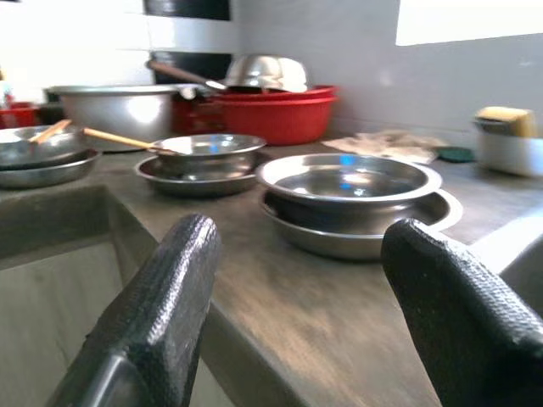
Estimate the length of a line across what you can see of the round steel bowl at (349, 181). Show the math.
Physical size ≈ 14.9 cm
Endpoints: (260, 181), (441, 181)
Size in pixels = 441 − 260 = 181 px
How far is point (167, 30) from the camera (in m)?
0.970
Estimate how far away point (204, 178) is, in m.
0.424
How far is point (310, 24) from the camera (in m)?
0.852
